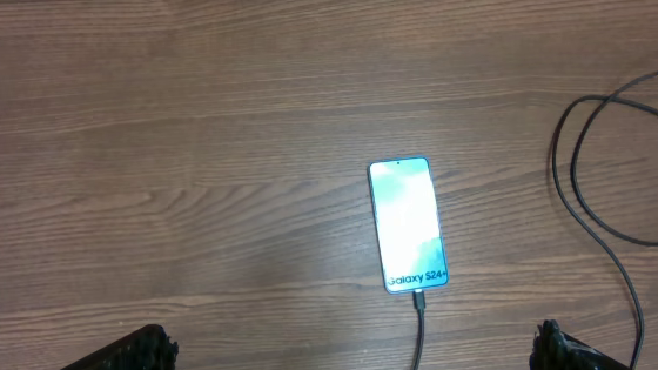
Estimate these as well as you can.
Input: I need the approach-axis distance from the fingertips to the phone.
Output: 13.7 inches
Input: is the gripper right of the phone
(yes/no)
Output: no
